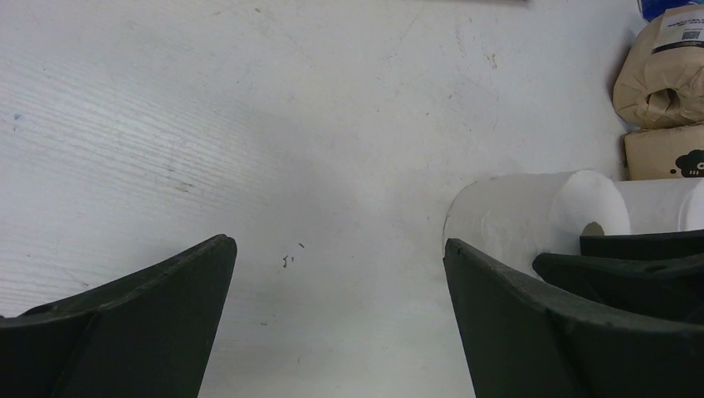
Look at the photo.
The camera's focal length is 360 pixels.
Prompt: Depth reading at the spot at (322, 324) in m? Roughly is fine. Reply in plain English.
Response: That's 0.27 m.

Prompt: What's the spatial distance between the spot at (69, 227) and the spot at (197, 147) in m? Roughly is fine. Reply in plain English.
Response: Best guess: 0.08 m.

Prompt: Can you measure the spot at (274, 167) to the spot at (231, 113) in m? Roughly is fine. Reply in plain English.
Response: 0.05 m

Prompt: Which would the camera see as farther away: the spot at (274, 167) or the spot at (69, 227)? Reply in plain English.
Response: It would be the spot at (274, 167).

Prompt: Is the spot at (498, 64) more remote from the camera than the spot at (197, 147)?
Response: yes

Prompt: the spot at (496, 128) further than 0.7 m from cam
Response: no

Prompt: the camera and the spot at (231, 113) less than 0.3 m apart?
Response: yes

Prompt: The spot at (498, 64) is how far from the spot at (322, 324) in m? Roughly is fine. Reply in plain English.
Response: 0.31 m or so.

